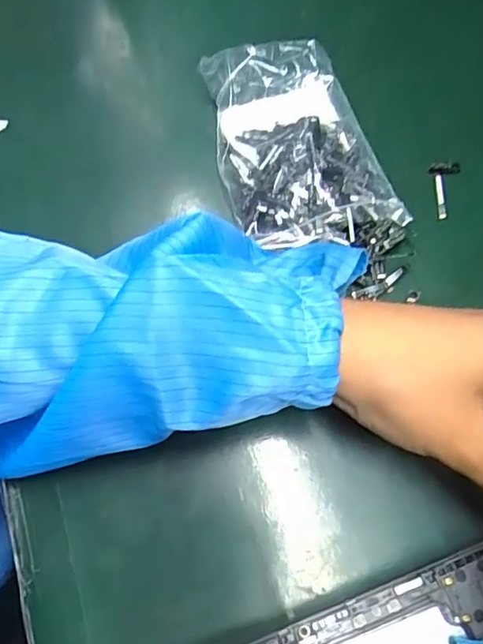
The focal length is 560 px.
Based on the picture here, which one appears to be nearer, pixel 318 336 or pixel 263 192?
pixel 318 336

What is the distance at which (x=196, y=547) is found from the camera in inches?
10.38

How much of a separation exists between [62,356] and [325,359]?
106 millimetres

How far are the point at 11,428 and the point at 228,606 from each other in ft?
0.427

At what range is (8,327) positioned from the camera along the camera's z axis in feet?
0.749

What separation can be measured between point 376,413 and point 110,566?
0.463 ft

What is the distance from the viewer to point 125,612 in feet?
0.830

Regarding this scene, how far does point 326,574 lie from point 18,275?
19.1 centimetres

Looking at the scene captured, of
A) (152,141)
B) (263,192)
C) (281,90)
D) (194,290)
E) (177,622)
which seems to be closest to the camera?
(194,290)

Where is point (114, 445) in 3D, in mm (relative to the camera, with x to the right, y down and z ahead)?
(-56, 54, 245)

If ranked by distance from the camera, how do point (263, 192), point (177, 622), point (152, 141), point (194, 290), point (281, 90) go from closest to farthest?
point (194, 290)
point (177, 622)
point (263, 192)
point (281, 90)
point (152, 141)

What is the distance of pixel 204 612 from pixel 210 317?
0.139m

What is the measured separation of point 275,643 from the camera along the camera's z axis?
0.751 ft

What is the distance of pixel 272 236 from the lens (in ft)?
0.986

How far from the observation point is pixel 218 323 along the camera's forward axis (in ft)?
0.705

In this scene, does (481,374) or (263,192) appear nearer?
(481,374)

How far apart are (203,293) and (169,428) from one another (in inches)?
2.26

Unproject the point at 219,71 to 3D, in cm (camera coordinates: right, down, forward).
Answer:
(-1.3, -14.8, 33.0)

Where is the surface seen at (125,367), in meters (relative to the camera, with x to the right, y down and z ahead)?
(-0.046, 0.018, 0.219)

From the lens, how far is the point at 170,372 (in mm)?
220

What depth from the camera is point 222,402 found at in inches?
8.70

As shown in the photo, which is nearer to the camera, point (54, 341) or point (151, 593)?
point (54, 341)

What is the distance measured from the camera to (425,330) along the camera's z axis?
222 mm
